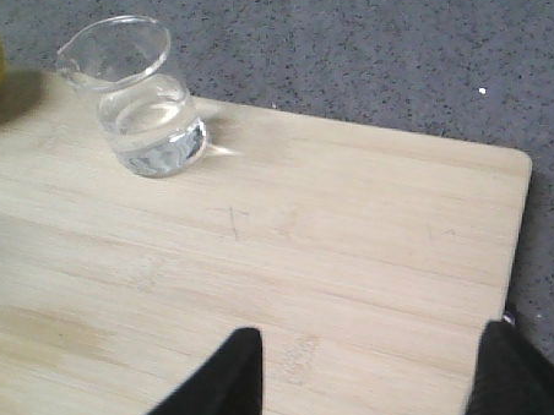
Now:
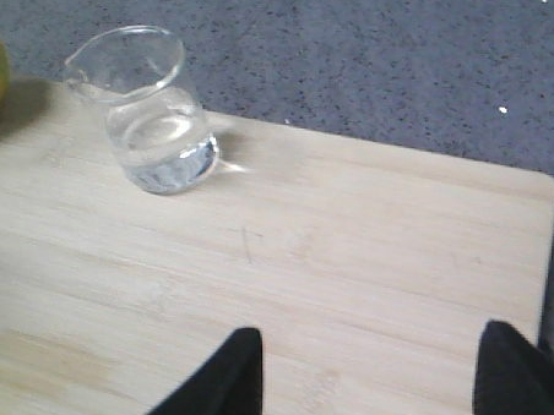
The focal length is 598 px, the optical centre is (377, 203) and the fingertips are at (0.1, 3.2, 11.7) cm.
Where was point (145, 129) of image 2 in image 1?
[136, 115]
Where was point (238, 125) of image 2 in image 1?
[226, 110]
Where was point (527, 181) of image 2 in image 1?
[501, 158]
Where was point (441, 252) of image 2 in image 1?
[418, 226]
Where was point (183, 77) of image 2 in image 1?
[171, 65]
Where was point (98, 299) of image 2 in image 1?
[93, 276]
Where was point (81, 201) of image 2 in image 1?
[76, 185]
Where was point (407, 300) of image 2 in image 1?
[384, 270]
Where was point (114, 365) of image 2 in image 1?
[108, 336]
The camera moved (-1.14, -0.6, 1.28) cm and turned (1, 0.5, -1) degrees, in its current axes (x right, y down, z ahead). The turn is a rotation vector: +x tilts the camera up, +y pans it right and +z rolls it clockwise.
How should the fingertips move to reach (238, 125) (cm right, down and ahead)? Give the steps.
Match in image 1: (226, 110)
Lens distortion: small
With the camera's turn undone = (226, 110) rotated by (-1, -0.5, 1) degrees = (222, 118)
Shift in x = 222 − 238 = -16 px
Pixels from centre = 222 − 377 = -155 px
Depth = (focal length × move right − pixels from centre × move ahead) / shift = (598 × (-1.14) − (-155) × 1.28) / (-16) = (-681.72 − (-198.4)) / (-16) = -483.32 / (-16) = 30.2 cm
Right of the camera = (x − centre x) × depth / focal length = (238 − 377) × 30.2 / 598 = -7.0 cm
Down from the camera = (y − centre y) × depth / focal length = (125 − 203) × 30.2 / 598 = -3.9 cm
From the fingertips = (right, down, depth) − fingertips = (-7.0, -3.9, 30.2) − (0.1, 3.2, 11.7) = (-7.1, -7.1, 18.5) cm
Between the fingers? no
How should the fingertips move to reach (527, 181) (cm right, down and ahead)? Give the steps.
Match in image 1: (501, 158)
Lens distortion: small
With the camera's turn undone = (501, 158) rotated by (-1, -0.5, 1) degrees = (496, 171)
Shift in x = 496 − 527 = -31 px
Pixels from centre = 496 − 377 = 119 px
Depth = (focal length × move right − pixels from centre × move ahead) / shift = (598 × (-1.14) − 119 × 1.28) / (-31) = (-681.72 − 152.32) / (-31) = -834.04 / (-31) = 26.9 cm
Right of the camera = (x − centre x) × depth / focal length = (527 − 377) × 26.9 / 598 = 6.7 cm
Down from the camera = (y − centre y) × depth / focal length = (181 − 203) × 26.9 / 598 = -1.0 cm
From the fingertips = (right, down, depth) − fingertips = (6.7, -1.0, 26.9) − (0.1, 3.2, 11.7) = (6.6, -4.2, 15.2) cm
Between the fingers? no
